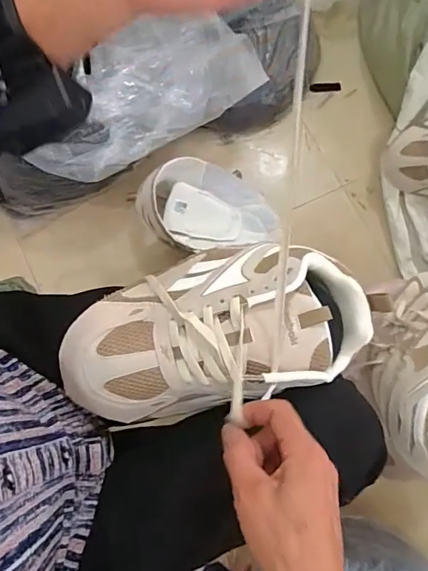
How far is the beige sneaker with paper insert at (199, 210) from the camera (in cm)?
83.3
